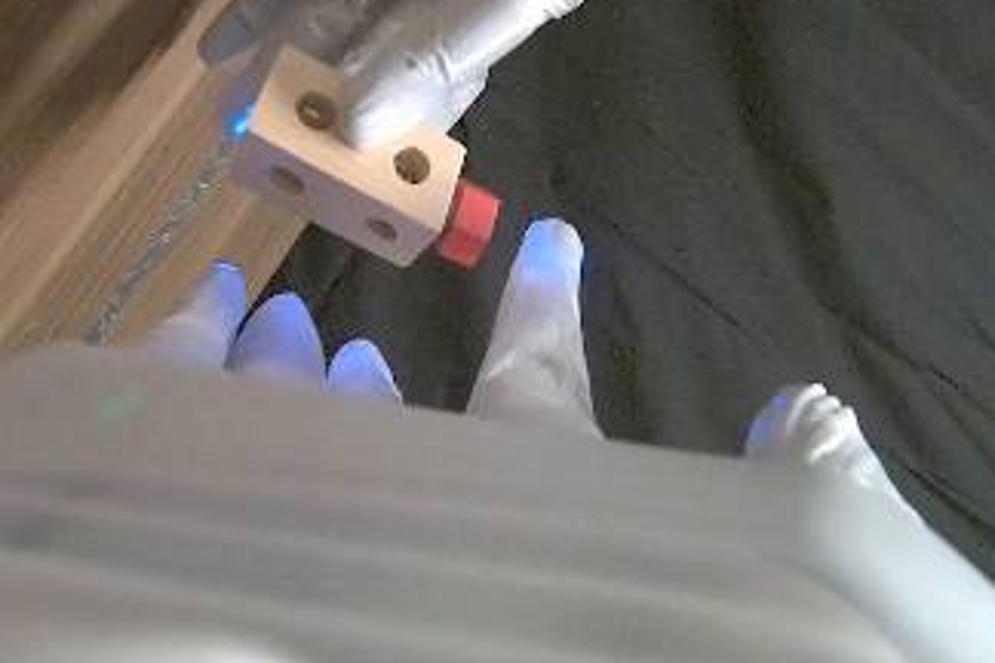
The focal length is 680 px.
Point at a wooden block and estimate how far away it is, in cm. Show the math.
Location: (376, 194)
Edge pixels: (253, 111), (448, 209)
Size in pixels = √((448 - 253)² + (209 - 111)²) = 218 px
Physical size ≈ 5.9 cm
Depth = focal length · physical size / size in pixels = 680 · 5.9 / 218 = 18.4 cm
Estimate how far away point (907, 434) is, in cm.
73.8
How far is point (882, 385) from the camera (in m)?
0.74
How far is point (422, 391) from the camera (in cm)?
66.3
